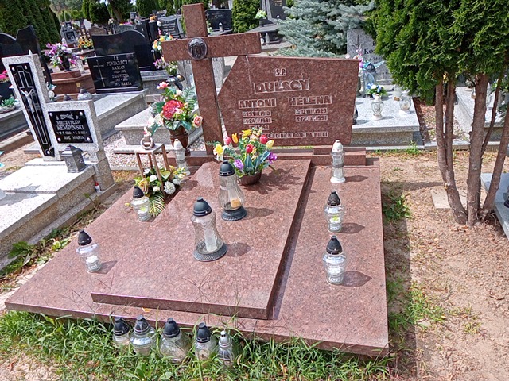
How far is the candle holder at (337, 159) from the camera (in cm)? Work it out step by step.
Edge pixels: (337, 139), (337, 183)
True span ≈ 31.3 cm
Span in the image = 183 − 139 = 44 px
Focal length ≈ 410 px
Distance from the camera = focal length × true span ÷ span in the image = 410 × 31.3 ÷ 44 = 291.7 cm
